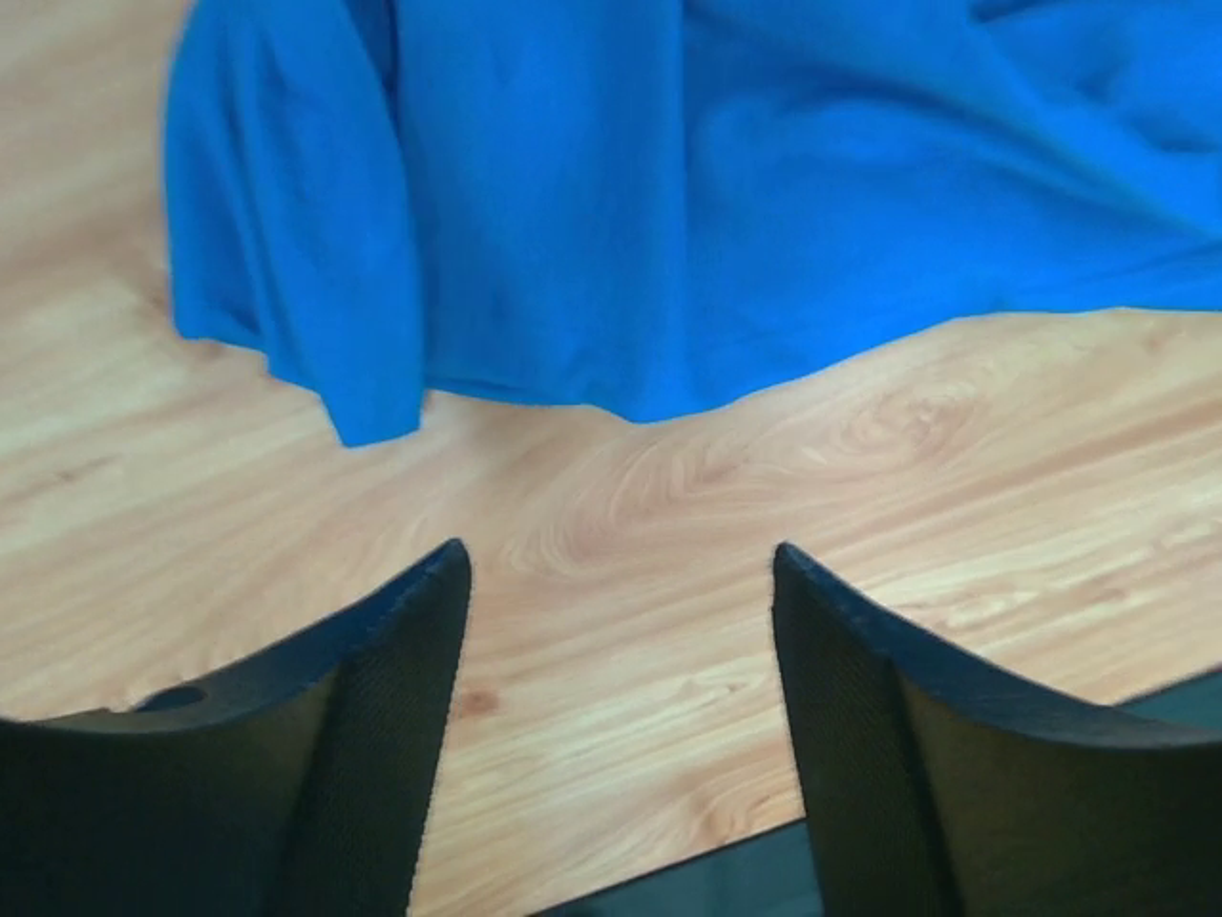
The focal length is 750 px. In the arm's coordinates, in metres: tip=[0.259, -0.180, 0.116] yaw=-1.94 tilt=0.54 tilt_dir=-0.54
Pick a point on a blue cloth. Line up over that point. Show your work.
Blue cloth: pixel (638, 209)
Going straight down, the gripper lands at: (588, 423)
Error right in the image ≈ 0.012 m
Error up in the image ≈ 0.068 m
Image right, in the arm's axes = (cos(yaw), sin(yaw)) = (cos(-1.94), sin(-1.94)) = (-0.361, -0.933)
Image up, in the arm's axes = (-sin(yaw), cos(yaw)) = (0.933, -0.361)
Move = error right × image right + error up × image up = 0.012 × (-0.361, -0.933) + 0.068 × (0.933, -0.361) = (0.059, -0.036) m
Target = tip + move = (0.259, -0.180) + (0.059, -0.036) = (0.318, -0.216) m
Distance to move = √(0.059² + (-0.036)²) = 0.069 m
Lined up already (within 0.02 m)? 0.069 ≥ 0.02, so no
